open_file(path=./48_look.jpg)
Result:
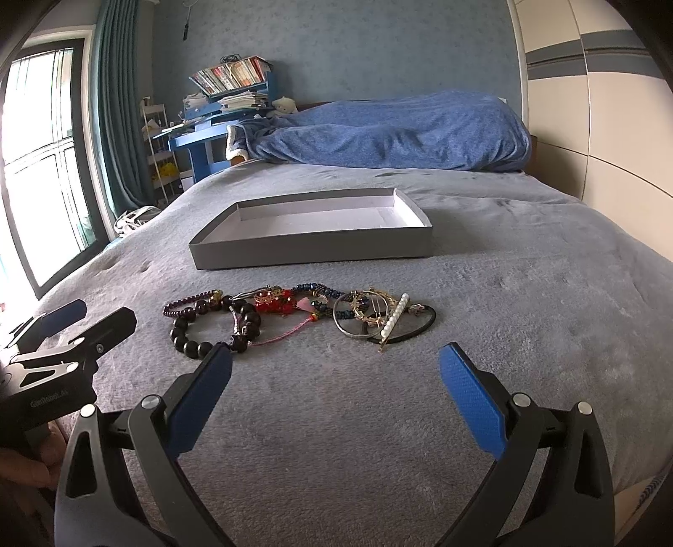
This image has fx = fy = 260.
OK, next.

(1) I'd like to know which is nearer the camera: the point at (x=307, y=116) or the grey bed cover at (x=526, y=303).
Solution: the grey bed cover at (x=526, y=303)
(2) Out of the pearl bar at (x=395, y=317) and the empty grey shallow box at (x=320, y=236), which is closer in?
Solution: the pearl bar
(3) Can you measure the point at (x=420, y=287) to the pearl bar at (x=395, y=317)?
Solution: 0.061 m
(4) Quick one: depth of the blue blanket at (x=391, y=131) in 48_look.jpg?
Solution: 0.974 m
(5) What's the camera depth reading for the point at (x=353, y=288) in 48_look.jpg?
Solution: 0.249 m
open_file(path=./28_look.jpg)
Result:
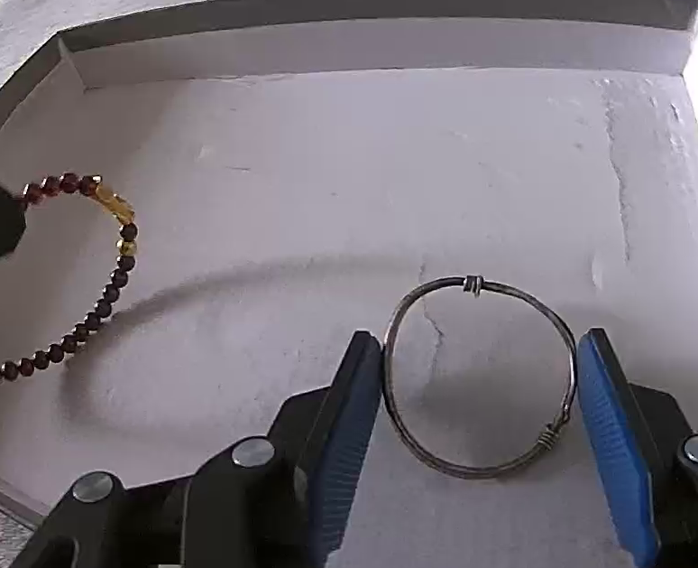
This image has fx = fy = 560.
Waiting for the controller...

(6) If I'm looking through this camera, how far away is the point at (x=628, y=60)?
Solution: 0.171 m
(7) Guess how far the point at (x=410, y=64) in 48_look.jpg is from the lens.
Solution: 1.312 m
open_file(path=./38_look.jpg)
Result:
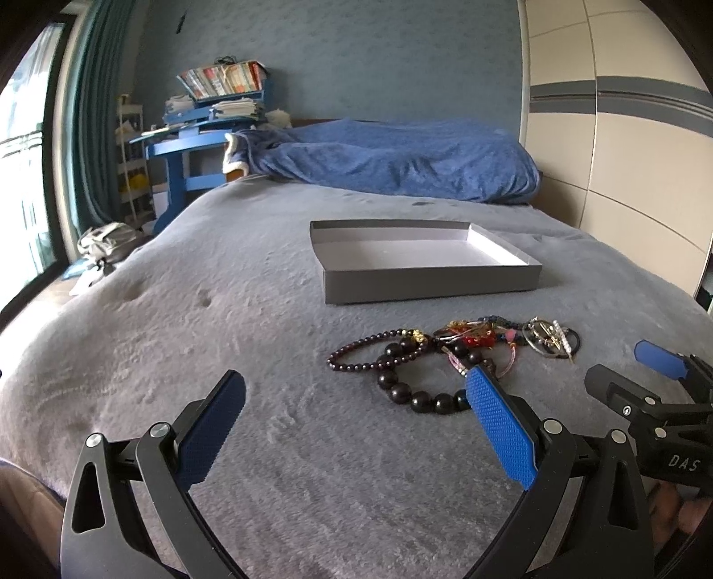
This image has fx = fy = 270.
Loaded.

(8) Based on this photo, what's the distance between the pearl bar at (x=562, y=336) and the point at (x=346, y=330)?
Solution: 0.220 m
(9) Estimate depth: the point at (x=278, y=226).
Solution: 0.499 m
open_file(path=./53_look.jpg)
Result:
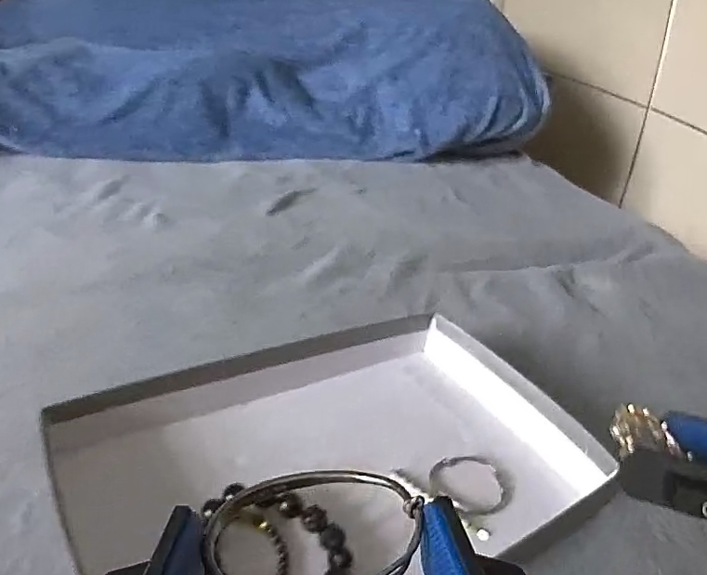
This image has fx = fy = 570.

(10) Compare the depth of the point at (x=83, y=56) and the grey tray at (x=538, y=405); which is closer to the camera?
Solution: the grey tray at (x=538, y=405)
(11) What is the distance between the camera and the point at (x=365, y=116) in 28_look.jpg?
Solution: 0.192 m
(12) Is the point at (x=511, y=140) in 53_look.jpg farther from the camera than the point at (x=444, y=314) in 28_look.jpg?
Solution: yes
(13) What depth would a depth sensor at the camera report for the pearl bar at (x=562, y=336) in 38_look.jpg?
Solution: 0.220 m
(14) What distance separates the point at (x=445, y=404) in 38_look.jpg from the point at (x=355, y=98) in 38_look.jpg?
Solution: 1.949 m
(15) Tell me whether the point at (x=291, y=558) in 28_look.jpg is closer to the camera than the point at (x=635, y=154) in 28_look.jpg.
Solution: yes
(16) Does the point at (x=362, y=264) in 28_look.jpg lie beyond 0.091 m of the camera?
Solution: yes
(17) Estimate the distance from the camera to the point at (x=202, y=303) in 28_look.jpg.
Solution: 0.163 m
